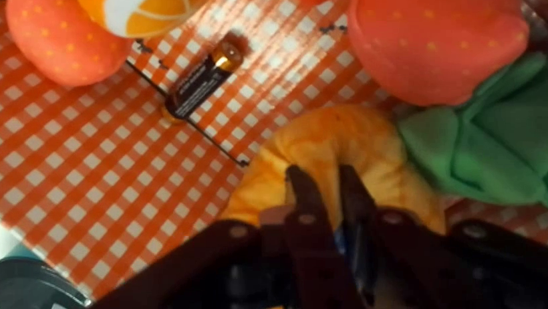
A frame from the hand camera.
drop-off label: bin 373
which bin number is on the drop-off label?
It's bin 373.

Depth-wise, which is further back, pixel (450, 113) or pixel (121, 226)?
Pixel (121, 226).

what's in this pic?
A dark gripper is over a soft yellow-orange item on a checked surface, with a battery and some colorful soft items nearby.

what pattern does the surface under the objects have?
orange and white checks

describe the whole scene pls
The view looks down on an orange and white checked surface, with dark gripper fingers reaching in from the bottom over a yellow-orange fabric item. A black and copper battery lies to the upper left of it. Reddish dotted soft items sit near the top, and a green fabric piece is on the right.

